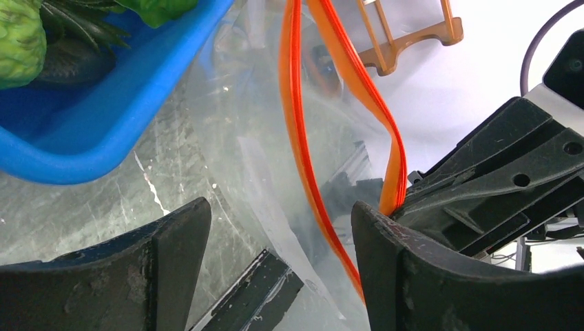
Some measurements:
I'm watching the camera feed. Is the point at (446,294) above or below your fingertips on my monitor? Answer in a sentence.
The point at (446,294) appears below the fingertips in the photo.
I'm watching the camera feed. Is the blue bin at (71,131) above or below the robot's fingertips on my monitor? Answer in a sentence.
In the photo, the blue bin at (71,131) is above the robot's fingertips.
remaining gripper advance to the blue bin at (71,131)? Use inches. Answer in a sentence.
Looking down the gripper's axis, the fingertips are behind the blue bin at (71,131) by 3.4 in.
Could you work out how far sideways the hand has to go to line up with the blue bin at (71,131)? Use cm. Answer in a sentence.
For the fingers to line up with the blue bin at (71,131), the hand should shift 16.7 cm to the left.
